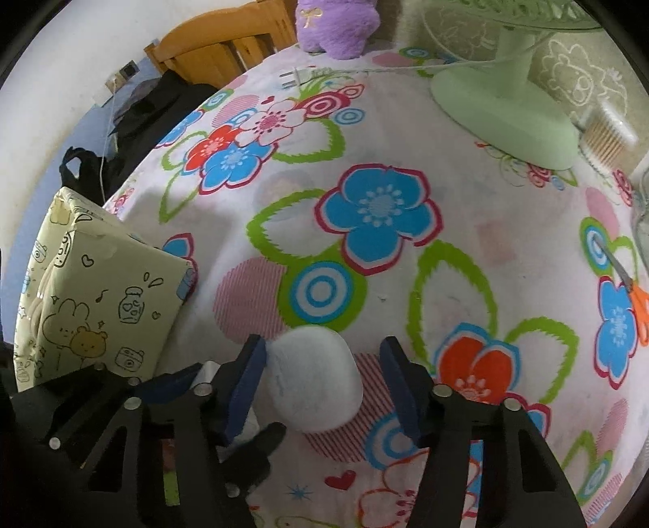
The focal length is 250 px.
Compute the depth of the plug at column 293, row 77 in camera coordinates. Report lengths in mm. A rough figure will do. Reply in plain English.
I'd say 226 mm.
Along the optical axis, what's the offset from the surface at column 465, row 438 to the surface at column 499, row 362 (mm)? A rough figure will do. Reply in plain English.
The surface at column 499, row 362 sits 57 mm further back.
Estimate the camera's range to the surface at column 306, row 365. Report lengths in mm. A rough figure will do. Reply in plain English.
I'd estimate 112 mm.
Given the surface at column 219, row 400 and the surface at column 336, row 434, return the one farther from the camera. Reply in plain English.
That would be the surface at column 336, row 434.
how far away is the surface at column 304, row 176 from the camera in this shot
Report lengths in mm. A rough figure will do. Reply in plain English.
Estimated at 173 mm.
Looking at this photo, what's the depth of the surface at column 225, row 231 (mm)? A rough figure will do. Reply in plain English.
Maybe 172 mm.
